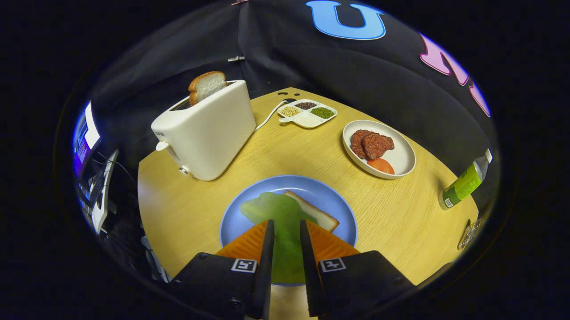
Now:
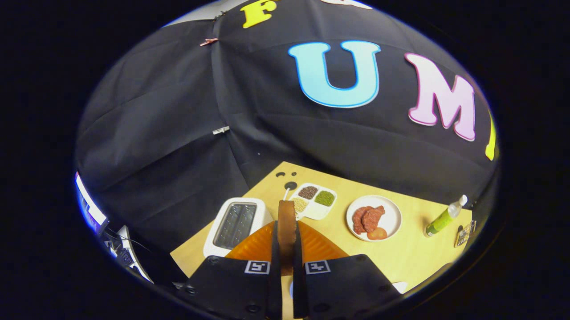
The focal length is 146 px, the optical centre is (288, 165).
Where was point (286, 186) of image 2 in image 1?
[283, 100]
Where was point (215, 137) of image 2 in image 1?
[229, 64]
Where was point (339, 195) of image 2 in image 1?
[340, 114]
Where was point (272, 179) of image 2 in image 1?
[273, 95]
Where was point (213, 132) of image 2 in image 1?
[228, 59]
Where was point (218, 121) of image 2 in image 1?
[235, 51]
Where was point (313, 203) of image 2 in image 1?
[307, 112]
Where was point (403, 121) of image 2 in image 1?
[412, 59]
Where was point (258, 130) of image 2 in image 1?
[272, 60]
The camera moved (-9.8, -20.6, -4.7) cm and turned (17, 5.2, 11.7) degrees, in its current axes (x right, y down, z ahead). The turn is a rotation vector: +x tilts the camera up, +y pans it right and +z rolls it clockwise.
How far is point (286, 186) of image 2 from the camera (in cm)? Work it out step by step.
Match in image 1: (283, 100)
Lens distortion: too large to triangulate
Estimated depth ≈ 61.1 cm
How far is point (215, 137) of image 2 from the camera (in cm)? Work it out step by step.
Match in image 1: (229, 64)
Lens distortion: too large to triangulate
Estimated depth ≈ 80.7 cm
